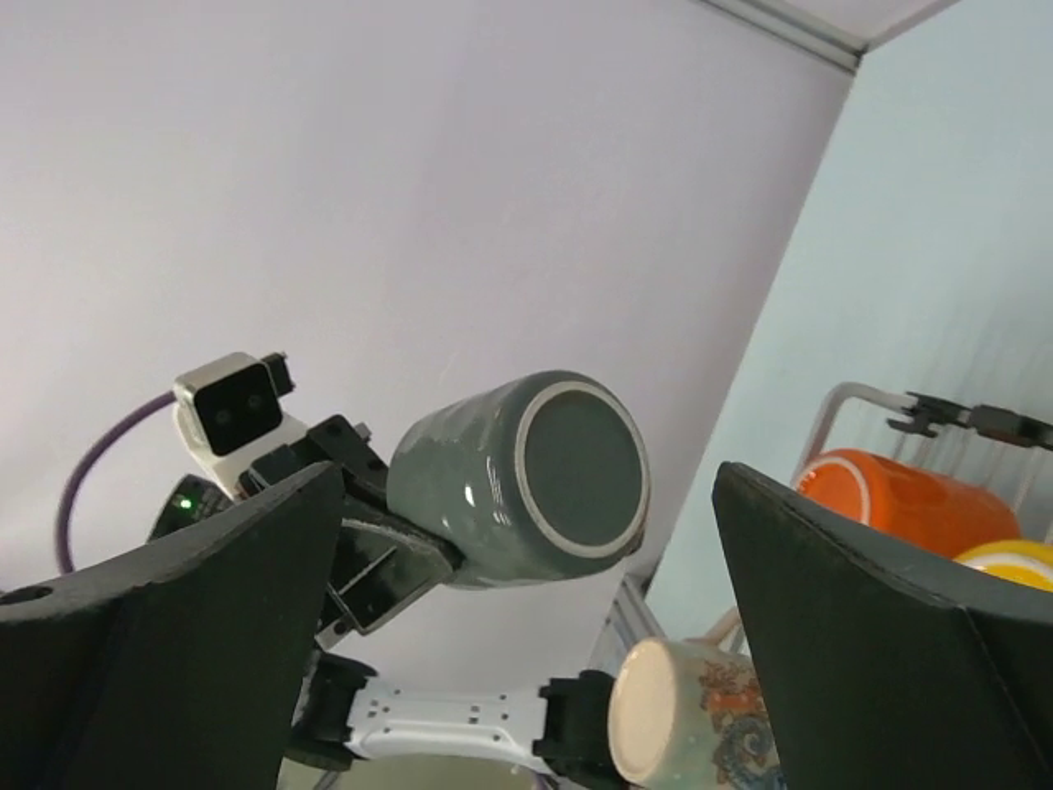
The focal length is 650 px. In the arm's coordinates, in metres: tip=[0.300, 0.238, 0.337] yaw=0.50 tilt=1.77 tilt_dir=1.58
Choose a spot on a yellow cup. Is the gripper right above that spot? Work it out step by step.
Yellow cup: pixel (1014, 560)
Going straight down, the gripper lands: right of the picture
Error right in the picture ≈ 0.005 m (as if seen from straight overhead; perspective puts the point's pixel left of the landing spot)
Error up in the picture ≈ 0.061 m
Picture right, in the arm's axes = (cos(yaw), sin(yaw)) = (cos(0.50), sin(0.50)) = (0.878, 0.479)
Picture up, in the arm's axes = (-sin(yaw), cos(yaw)) = (-0.479, 0.878)
Move = error right · picture right + error up · picture up = 0.005 · (0.878, 0.479) + 0.061 · (-0.479, 0.878) = (-0.025, 0.056) m
Target = tip + move = (0.300, 0.238) + (-0.025, 0.056) = (0.275, 0.294) m
Length of the move = √((-0.025)² + 0.056²) = 0.061 m
Lined up (within 0.02 m)? 0.061 ≥ 0.02, so no
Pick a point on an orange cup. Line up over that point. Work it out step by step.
Orange cup: pixel (933, 511)
Going straight down, the gripper lands: right of the picture
Error right in the picture ≈ -0.011 m
Error up in the picture ≈ 0.139 m
Picture right, in the arm's axes = (cos(yaw), sin(yaw)) = (cos(0.50), sin(0.50)) = (0.878, 0.479)
Picture up, in the arm's axes = (-sin(yaw), cos(yaw)) = (-0.479, 0.878)
Move = error right · picture right + error up · picture up = -0.011 · (0.878, 0.479) + 0.139 · (-0.479, 0.878) = (-0.076, 0.117) m
Target = tip + move = (0.300, 0.238) + (-0.076, 0.117) = (0.224, 0.355) m
Length of the move = √((-0.076)² + 0.117²) = 0.140 m
Already lined up (within 0.02 m)? 0.140 ≥ 0.02, so no
